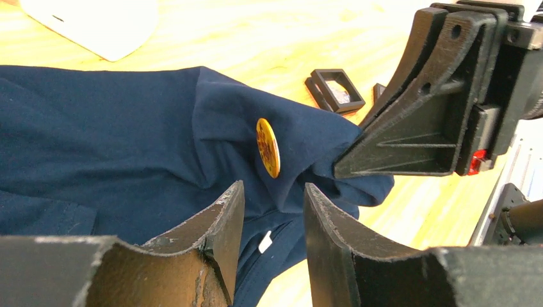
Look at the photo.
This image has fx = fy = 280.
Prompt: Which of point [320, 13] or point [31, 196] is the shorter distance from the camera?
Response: point [31, 196]

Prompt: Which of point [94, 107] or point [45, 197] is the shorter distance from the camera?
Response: point [45, 197]

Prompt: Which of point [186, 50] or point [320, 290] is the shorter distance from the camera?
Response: point [320, 290]

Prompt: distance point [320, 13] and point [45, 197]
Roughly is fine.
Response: 51 cm

